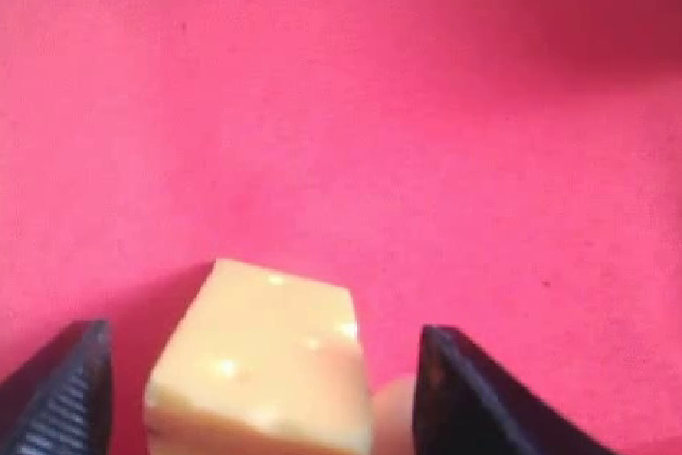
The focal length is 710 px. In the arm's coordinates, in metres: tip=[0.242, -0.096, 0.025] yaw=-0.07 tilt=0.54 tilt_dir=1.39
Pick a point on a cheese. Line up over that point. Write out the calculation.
Cheese: at (261, 406)
Going straight down, the gripper lands at: (275, 374)
Offset right in the image ~ -0.003 m
Offset up in the image ~ -0.004 m
Image right, in the arm's axes = (cos(yaw), sin(yaw)) = (cos(-0.07), sin(-0.07)) = (0.998, -0.070)
Image up, in the arm's axes = (-sin(yaw), cos(yaw)) = (0.070, 0.998)
Move = offset right * image right + offset up * image up = -0.003 * (0.998, -0.070) + (-0.004) * (0.070, 0.998) = (-0.003, -0.004) m
Goal = tip + move = (0.242, -0.096) + (-0.003, -0.004) = (0.239, -0.100) m
Distance to move = sqrt((-0.003)**2 + (-0.004)**2) = 0.005 m
Lined up already (within 0.02 m)? 0.005 < 0.02, so yes
